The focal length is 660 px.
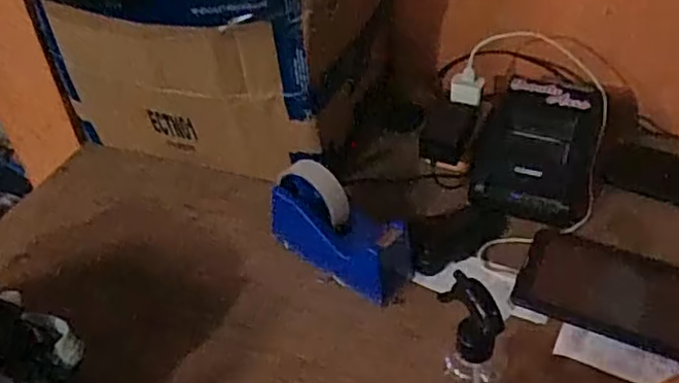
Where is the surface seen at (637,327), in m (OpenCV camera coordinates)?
(0.291, 0.133, 0.647)

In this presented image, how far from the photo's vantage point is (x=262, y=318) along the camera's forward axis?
26.26 inches

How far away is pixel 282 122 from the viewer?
74.9 cm

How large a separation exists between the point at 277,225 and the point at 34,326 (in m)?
0.27

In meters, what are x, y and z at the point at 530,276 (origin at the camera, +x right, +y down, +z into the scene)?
(0.197, 0.088, 0.684)

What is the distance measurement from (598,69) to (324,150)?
15.51 inches

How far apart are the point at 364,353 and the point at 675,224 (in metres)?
0.37

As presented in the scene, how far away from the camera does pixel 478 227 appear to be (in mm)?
738

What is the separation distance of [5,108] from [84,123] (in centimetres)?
12.3

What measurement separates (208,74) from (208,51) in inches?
1.13

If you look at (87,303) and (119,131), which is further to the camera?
(119,131)

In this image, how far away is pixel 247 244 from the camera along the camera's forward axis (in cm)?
75.3

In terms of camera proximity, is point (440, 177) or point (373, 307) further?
point (440, 177)

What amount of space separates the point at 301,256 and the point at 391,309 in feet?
0.38

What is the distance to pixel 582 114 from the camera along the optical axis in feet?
2.49

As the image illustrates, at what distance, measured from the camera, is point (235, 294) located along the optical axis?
71.8 centimetres

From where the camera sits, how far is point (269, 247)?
29.18 inches

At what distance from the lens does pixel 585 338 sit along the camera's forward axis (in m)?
0.63

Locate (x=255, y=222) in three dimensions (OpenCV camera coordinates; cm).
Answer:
(-9.8, 3.7, 77.5)

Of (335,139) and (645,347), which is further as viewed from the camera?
(335,139)

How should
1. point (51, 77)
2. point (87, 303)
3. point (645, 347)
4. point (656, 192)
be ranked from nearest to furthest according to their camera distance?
point (645, 347) < point (87, 303) < point (656, 192) < point (51, 77)

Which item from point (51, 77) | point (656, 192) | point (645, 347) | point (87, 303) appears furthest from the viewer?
point (51, 77)

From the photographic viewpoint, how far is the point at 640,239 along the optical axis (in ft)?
2.33
